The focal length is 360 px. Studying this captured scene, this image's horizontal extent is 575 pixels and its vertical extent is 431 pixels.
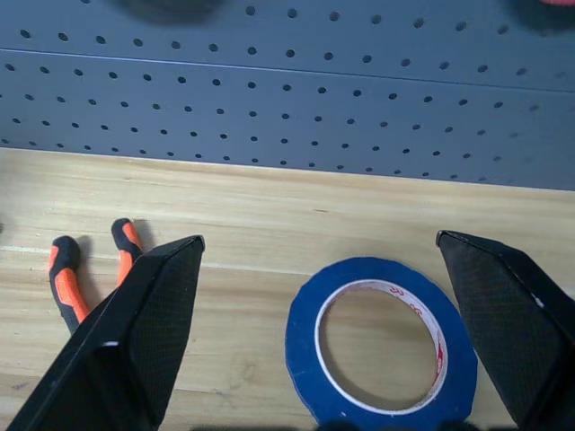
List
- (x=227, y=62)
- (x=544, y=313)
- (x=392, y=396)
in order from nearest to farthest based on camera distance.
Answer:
(x=544, y=313)
(x=392, y=396)
(x=227, y=62)

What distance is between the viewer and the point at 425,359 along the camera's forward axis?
20.1 centimetres

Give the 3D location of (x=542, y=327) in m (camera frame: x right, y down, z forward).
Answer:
(0.047, 0.020, 0.064)

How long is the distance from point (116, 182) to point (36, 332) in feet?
0.40

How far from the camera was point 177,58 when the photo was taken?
0.24 meters

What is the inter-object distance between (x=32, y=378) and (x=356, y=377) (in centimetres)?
17.3

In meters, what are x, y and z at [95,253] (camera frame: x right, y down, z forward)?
(-0.129, 0.026, 0.240)

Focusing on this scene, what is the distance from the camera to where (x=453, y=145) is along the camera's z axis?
27.9cm

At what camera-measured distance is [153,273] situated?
0.07m

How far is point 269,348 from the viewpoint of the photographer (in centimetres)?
20.3

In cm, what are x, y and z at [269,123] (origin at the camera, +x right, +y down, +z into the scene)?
(-1.2, -7.4, 28.1)

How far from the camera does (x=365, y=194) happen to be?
0.898 feet

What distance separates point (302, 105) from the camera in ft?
0.88

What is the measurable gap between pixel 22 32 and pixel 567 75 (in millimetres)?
373

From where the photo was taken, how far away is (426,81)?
248 millimetres

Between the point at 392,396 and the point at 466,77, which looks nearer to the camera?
the point at 392,396

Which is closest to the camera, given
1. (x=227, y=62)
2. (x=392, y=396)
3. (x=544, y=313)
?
(x=544, y=313)

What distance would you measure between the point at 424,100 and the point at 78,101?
26.7cm

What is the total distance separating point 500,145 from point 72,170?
34.4 centimetres

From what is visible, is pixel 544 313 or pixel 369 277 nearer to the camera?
pixel 544 313

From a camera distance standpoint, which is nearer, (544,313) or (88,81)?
(544,313)

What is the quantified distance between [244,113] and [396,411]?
8.80 inches

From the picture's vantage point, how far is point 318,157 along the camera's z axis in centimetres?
30.1
